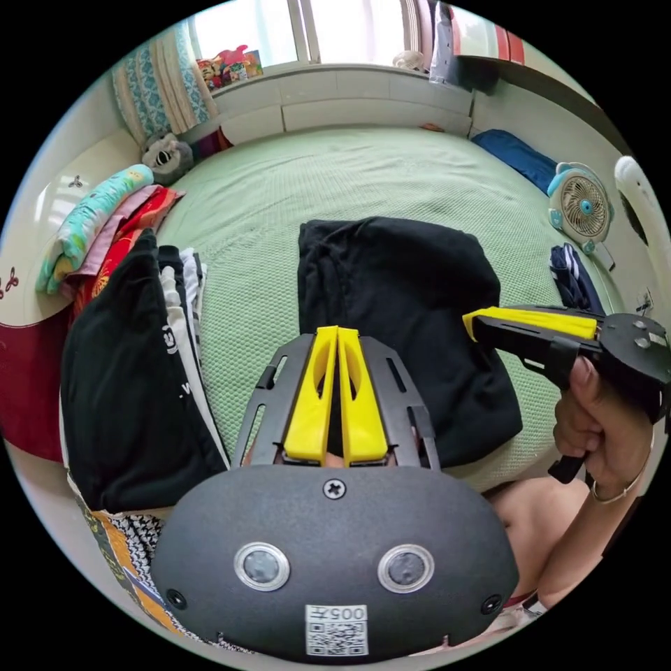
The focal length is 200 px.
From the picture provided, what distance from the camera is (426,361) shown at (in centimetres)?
29.6

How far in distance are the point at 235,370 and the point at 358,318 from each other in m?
0.23

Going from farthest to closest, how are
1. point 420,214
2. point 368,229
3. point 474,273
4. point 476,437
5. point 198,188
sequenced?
point 198,188 > point 420,214 > point 368,229 > point 474,273 > point 476,437

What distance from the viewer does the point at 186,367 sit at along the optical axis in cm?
24.4

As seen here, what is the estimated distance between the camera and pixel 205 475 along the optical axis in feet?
0.63

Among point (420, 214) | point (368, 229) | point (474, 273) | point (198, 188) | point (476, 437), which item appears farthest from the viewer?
point (198, 188)

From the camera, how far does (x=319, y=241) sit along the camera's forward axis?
35.9 cm

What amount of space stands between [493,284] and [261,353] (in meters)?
0.41

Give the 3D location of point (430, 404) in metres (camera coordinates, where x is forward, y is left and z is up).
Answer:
(0.269, -0.136, -0.097)

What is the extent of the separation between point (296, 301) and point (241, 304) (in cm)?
11.3

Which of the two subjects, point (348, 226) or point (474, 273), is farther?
point (348, 226)

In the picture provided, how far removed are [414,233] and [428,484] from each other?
372 mm

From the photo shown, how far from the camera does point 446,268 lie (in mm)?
295

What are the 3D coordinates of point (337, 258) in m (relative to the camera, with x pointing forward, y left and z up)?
(0.338, 0.003, 0.148)

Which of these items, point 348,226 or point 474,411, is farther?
point 348,226

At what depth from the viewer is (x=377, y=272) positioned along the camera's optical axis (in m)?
0.35

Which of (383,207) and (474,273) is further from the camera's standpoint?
(383,207)

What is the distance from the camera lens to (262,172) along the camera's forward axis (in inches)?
24.77

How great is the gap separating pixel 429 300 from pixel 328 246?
0.682 ft

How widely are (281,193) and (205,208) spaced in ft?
1.16

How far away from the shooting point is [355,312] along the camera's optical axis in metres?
0.34

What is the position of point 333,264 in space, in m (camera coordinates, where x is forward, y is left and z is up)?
(0.339, 0.011, 0.136)

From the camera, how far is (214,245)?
1.449 ft
